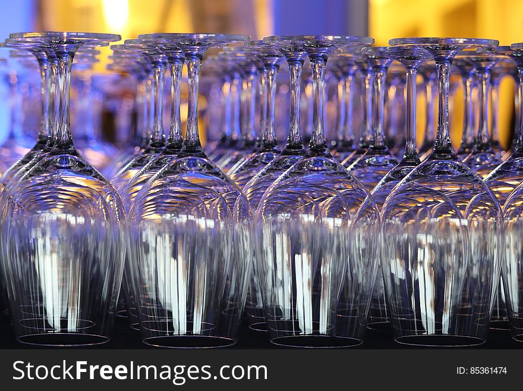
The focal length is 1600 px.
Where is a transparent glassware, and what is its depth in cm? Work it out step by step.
Pixel: (188, 226)
Endpoints: (188, 345), (195, 36)
Span in pixels = √((195 − 188)² + (345 − 36)²) = 309 px
Actual span ≈ 21.1 cm
Distance = focal length × actual span ÷ span in pixels = 1600 × 21.1 ÷ 309 = 109.3 cm
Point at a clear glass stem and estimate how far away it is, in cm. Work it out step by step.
Pixel: (63, 102)
Endpoints: (63, 152), (65, 48)
Span in pixels = √((65 − 63)² + (152 − 48)²) = 104 px
Actual span ≈ 7.2 cm
Distance = focal length × actual span ÷ span in pixels = 1600 × 7.2 ÷ 104 = 110.8 cm
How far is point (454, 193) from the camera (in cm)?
109.1
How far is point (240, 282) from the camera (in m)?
1.09
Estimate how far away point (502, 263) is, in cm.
111.4
